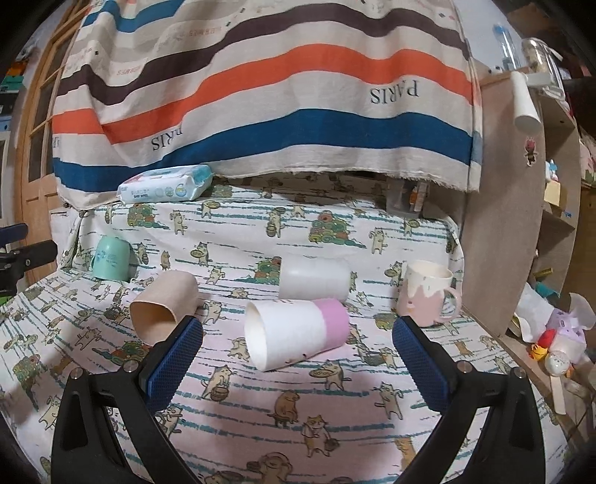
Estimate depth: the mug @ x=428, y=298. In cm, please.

30.0 centimeters.

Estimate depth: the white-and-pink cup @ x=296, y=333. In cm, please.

22.0 centimeters.

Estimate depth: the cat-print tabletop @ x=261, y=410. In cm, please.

17.6 centimeters.

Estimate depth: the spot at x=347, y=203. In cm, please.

48.3 centimeters.

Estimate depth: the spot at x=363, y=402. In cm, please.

18.8 centimeters.

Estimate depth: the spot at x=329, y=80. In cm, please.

31.0 centimeters.

